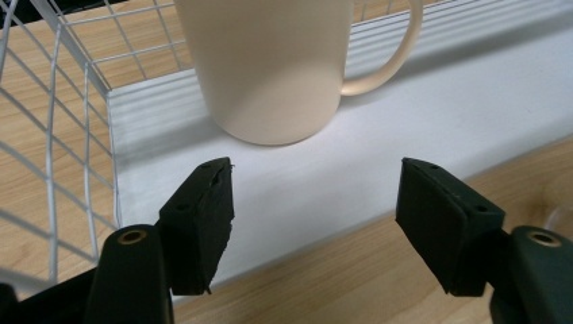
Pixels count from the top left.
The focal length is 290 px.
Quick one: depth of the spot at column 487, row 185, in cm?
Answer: 18 cm
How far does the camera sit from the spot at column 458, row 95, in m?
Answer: 0.20 m
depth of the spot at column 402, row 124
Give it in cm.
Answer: 18 cm
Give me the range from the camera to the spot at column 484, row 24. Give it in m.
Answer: 0.24 m
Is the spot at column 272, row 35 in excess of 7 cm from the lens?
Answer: yes
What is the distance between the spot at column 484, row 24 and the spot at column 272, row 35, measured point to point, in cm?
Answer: 22 cm
